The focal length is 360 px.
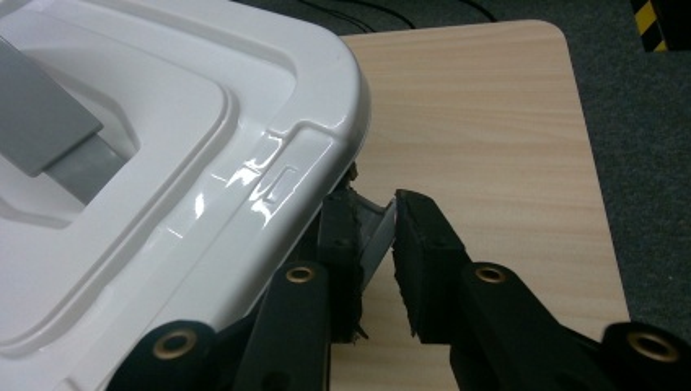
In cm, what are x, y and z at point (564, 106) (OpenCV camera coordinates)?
(15.0, -6.0, 24.0)

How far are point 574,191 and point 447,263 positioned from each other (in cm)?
18.1

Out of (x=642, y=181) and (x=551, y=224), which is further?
(x=642, y=181)

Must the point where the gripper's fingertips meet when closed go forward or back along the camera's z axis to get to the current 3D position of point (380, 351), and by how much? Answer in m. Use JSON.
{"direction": "forward", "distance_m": 0.080}

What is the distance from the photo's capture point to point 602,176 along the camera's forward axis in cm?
83.2

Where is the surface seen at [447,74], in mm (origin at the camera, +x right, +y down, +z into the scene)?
(80, -94, 275)

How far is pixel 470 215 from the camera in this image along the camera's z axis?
217 mm

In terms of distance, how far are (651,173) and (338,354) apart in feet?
3.13

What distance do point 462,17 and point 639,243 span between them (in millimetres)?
859

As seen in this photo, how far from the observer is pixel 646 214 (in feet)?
2.55

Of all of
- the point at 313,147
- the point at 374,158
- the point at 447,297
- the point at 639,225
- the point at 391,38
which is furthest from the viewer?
the point at 639,225

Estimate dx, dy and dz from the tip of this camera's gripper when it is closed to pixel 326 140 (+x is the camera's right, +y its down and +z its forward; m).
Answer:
(-0.014, -0.023, -0.002)

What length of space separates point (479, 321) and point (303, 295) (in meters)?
0.03

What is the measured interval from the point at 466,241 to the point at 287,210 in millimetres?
146

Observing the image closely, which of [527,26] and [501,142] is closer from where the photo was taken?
[501,142]

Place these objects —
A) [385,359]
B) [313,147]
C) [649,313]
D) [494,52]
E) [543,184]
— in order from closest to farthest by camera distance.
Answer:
1. [313,147]
2. [385,359]
3. [543,184]
4. [494,52]
5. [649,313]

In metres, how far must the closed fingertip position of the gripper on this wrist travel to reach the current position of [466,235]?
0.12

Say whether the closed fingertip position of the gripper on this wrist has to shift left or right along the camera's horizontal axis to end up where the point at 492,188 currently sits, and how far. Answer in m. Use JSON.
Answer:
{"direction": "right", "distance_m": 0.084}

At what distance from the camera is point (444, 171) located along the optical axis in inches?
9.26

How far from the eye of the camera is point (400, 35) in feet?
1.00

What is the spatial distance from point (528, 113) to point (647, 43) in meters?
1.07

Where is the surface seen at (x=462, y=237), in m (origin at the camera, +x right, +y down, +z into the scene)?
(0.070, 0.025, 0.212)

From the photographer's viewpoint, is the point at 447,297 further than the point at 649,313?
No

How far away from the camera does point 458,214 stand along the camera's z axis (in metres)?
0.22

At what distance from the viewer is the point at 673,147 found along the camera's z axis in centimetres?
82.8

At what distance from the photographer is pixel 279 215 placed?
9.6cm

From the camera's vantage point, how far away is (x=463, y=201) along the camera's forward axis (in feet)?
0.73
